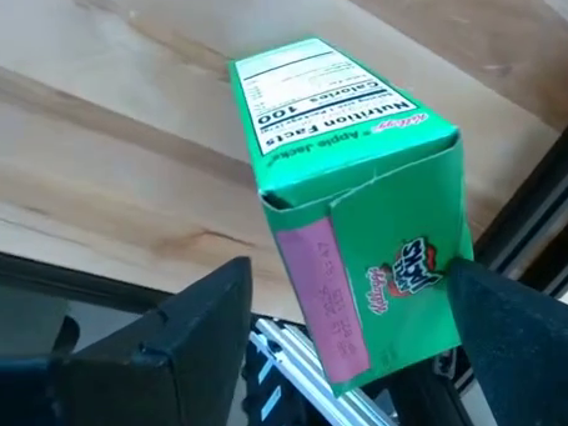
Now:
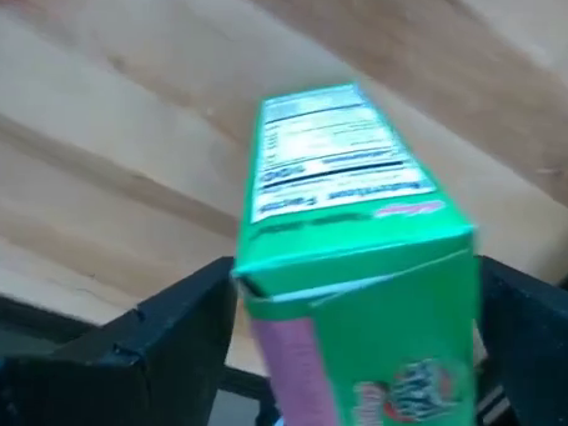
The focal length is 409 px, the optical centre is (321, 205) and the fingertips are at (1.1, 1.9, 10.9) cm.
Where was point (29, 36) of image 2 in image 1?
out of view
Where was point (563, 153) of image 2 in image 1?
[509, 46]
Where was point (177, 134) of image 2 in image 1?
[101, 43]
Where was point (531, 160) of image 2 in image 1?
[476, 56]
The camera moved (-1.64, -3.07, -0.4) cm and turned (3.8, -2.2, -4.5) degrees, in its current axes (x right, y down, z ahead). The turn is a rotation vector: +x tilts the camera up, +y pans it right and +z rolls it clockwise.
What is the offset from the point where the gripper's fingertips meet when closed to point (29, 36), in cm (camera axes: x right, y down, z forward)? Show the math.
Match in image 1: out of view, so can't triangulate
Estimated depth ≈ 15.1 cm
Right of the camera ≈ -11.0 cm
Down from the camera ≈ -6.3 cm
From the fingertips = (right, down, depth) - fingertips = (-11.0, -6.3, 15.1) - (1.1, 1.9, 10.9) = (-12.1, -8.2, 4.2) cm
Between the fingers? no
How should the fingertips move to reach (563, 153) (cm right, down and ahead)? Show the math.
Match in image 1: (509, 46)
Lens distortion: small
Corrected for the turn = (509, 46) rotated by (-3.8, 2.2, 4.5) degrees = (535, 89)
Shift in y = 89 - 153 = -64 px
Pixels from centre = 89 - 205 = -116 px
Depth = (focal length × move down - pixels from centre × move ahead) / shift = (409 × (-3.07) - (-116) × (-0.4)) / (-64) = (-1255.63 - 46.4) / (-64) = -1302.03 / (-64) = 20.3 cm
Right of the camera ≈ 12.2 cm
Down from the camera ≈ -2.6 cm
From the fingertips = (right, down, depth) - fingertips = (12.2, -2.6, 20.3) - (1.1, 1.9, 10.9) = (11.1, -4.5, 9.4) cm
Between the fingers? no
